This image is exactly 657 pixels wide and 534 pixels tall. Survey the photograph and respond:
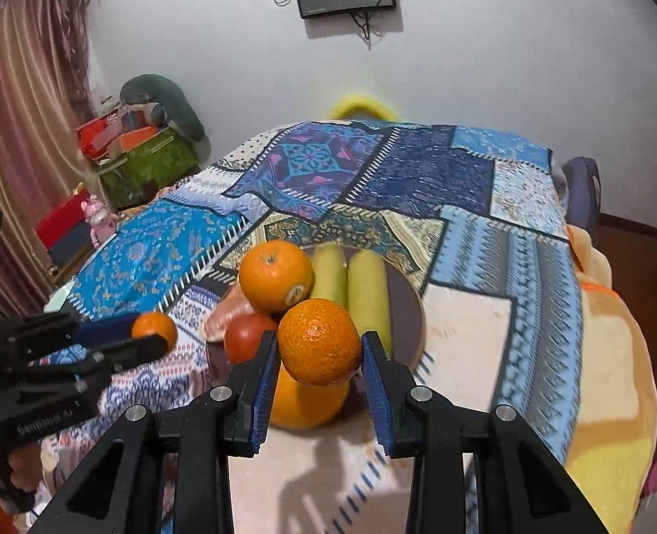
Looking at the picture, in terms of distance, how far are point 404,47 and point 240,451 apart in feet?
4.254

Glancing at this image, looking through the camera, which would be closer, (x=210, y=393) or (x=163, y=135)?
(x=210, y=393)

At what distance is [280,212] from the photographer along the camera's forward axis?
0.399 m

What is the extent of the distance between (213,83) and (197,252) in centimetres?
131.9

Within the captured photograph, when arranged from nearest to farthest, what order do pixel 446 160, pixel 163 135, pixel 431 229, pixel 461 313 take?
1. pixel 461 313
2. pixel 431 229
3. pixel 446 160
4. pixel 163 135

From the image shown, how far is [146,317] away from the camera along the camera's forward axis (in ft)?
0.529

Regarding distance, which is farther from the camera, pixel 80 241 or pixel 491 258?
pixel 80 241

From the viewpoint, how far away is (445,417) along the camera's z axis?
0.065 meters

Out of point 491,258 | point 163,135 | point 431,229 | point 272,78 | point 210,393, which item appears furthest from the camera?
point 163,135

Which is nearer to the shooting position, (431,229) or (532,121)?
(431,229)

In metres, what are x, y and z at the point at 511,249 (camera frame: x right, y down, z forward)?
(0.217, -0.021, 0.290)

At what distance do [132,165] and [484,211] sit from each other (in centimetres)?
146.6

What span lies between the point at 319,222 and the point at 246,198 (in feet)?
0.368

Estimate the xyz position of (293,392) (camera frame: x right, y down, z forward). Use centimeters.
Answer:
(-1.9, 7.1, 15.2)

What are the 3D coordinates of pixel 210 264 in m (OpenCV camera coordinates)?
(-0.147, -0.003, 0.336)

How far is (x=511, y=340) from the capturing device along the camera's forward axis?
0.678 ft

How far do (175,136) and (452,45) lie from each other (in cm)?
144.3

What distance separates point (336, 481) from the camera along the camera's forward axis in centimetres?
15.6

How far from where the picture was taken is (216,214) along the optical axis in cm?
40.8

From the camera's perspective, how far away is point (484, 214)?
33.7cm

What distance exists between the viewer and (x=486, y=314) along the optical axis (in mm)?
232

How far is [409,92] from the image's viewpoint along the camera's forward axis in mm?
1023

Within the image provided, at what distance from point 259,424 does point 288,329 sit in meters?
0.043
